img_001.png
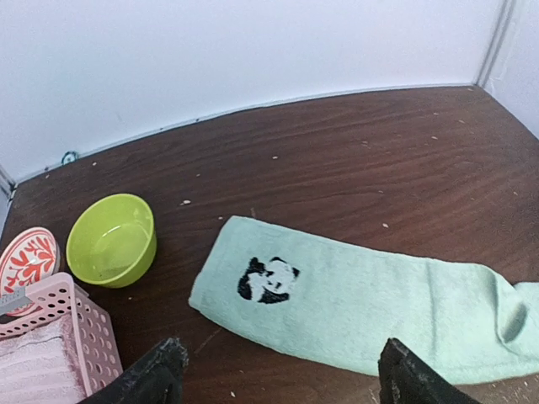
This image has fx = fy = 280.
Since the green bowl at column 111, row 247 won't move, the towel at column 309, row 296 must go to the left in the image to meet it.
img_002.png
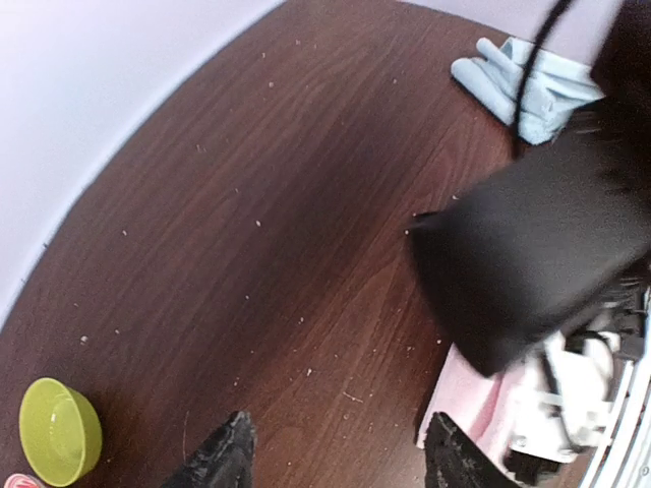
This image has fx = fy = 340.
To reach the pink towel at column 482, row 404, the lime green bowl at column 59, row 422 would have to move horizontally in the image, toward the right.
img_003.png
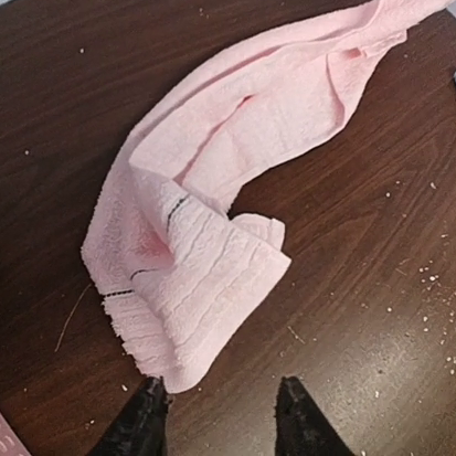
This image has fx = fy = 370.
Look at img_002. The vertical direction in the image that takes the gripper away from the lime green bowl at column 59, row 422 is up.
